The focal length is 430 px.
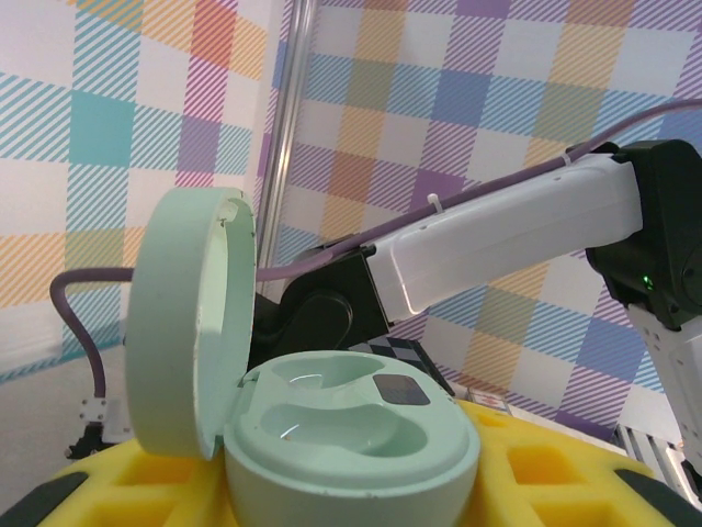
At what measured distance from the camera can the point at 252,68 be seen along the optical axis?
77.9 centimetres

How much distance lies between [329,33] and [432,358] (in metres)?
0.66

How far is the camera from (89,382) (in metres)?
0.53

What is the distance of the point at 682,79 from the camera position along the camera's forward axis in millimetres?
625

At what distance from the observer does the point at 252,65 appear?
777 millimetres

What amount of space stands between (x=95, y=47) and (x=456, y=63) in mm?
557

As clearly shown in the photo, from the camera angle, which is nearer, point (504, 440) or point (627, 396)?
point (504, 440)

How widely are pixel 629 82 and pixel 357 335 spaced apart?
0.65 m

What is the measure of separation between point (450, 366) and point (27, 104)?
75.3 cm

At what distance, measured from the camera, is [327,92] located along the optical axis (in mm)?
855

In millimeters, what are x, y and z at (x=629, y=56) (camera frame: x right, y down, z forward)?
(432, -316, 647)

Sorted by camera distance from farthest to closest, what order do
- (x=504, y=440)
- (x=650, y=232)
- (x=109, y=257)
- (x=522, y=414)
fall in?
(x=522, y=414) → (x=109, y=257) → (x=650, y=232) → (x=504, y=440)

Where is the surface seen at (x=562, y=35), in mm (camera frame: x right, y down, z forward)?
(347, -365, 679)

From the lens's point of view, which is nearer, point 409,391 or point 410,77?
point 409,391

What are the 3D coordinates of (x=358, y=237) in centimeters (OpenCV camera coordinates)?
(0.9, -1.9, 30.5)

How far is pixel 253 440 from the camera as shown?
0.191ft

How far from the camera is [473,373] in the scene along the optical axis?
31.69 inches

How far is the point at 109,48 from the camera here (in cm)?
53.5

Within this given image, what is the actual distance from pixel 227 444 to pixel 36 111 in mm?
572

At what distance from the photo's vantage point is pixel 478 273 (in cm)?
28.0

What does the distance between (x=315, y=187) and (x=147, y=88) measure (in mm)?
377

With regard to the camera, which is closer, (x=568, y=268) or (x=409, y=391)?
(x=409, y=391)

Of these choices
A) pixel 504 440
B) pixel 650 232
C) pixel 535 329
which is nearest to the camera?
pixel 504 440
